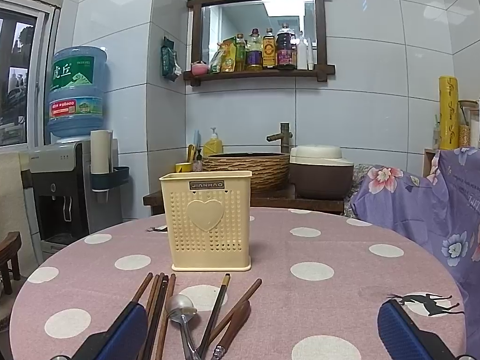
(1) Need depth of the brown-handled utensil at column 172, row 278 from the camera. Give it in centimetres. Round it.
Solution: I'd say 42cm.
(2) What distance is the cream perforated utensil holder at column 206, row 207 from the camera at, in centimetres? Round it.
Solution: Roughly 43cm from the viewpoint.
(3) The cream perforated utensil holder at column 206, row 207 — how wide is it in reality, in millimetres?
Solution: About 133mm across.
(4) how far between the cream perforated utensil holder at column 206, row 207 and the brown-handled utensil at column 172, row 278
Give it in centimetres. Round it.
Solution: It's about 12cm.
